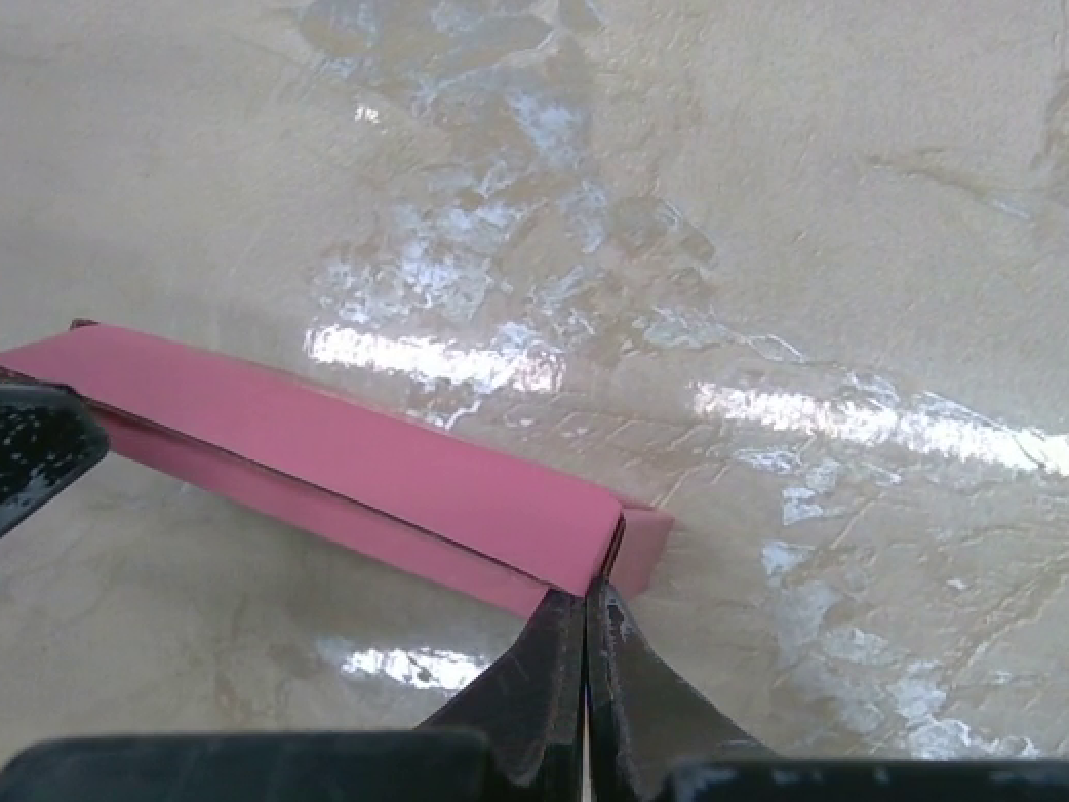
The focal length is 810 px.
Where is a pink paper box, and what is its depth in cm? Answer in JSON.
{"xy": [491, 524], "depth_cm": 14.5}
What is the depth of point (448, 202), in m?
0.244
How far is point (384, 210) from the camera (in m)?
0.247
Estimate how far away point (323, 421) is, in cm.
16.0
